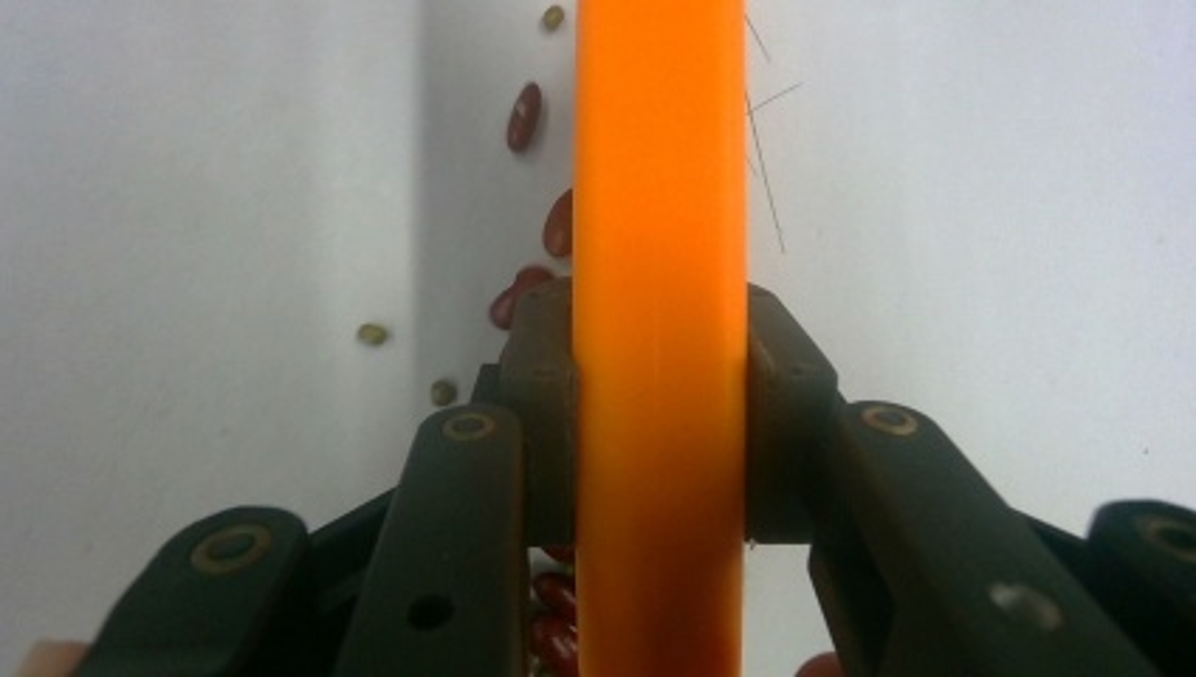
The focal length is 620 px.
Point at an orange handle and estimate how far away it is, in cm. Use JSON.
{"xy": [658, 181], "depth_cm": 6.9}
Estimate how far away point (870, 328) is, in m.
0.16
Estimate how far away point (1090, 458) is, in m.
0.20
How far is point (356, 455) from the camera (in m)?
0.12
